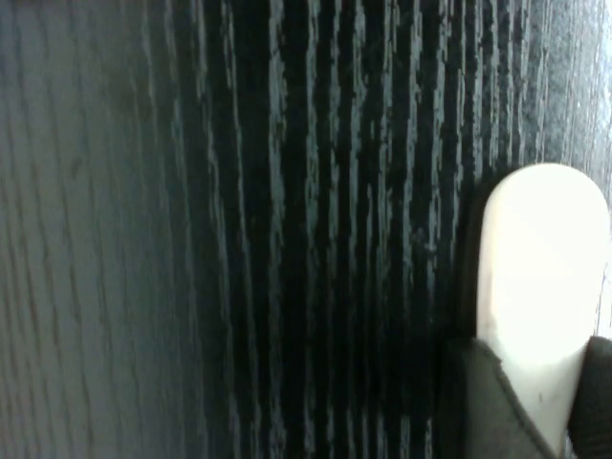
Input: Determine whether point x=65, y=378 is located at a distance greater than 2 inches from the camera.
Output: yep
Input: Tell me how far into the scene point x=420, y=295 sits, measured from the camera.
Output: That's 4.5 inches.
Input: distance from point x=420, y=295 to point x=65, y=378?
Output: approx 2.8 inches
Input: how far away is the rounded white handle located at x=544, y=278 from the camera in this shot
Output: Looks like 4.4 inches.
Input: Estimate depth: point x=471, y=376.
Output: Roughly 3.7 inches from the viewpoint.
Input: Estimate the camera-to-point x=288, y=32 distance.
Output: Roughly 4.2 inches from the viewpoint.
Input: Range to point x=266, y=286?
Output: It's 4.4 inches away.
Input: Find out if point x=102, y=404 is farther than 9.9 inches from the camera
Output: nope
